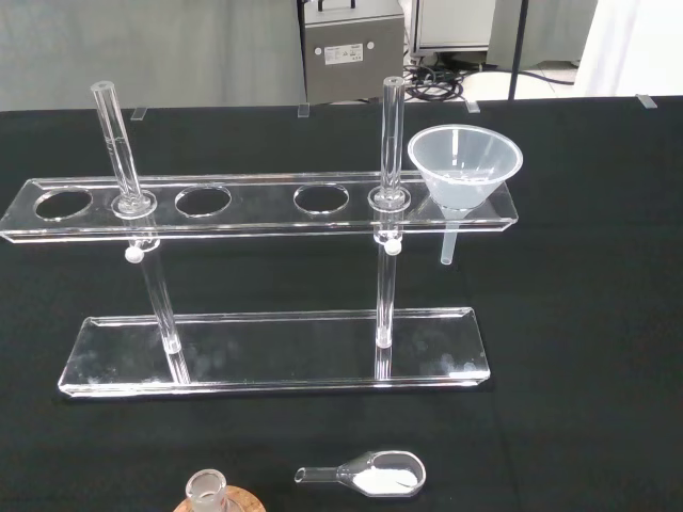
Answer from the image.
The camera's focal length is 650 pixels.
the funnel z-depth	54.7cm.
